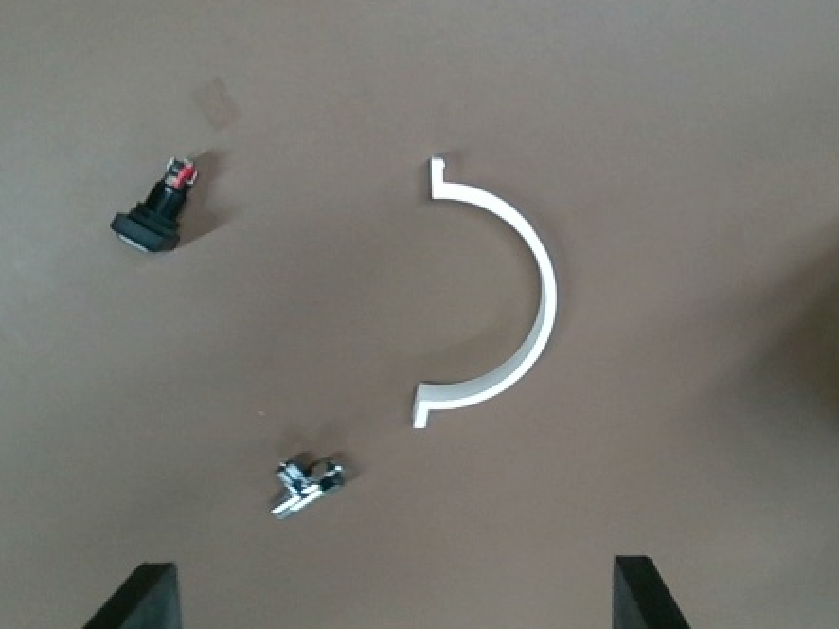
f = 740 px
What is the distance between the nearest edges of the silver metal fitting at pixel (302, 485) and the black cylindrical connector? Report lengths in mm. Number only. 177
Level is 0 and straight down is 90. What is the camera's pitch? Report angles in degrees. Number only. 72
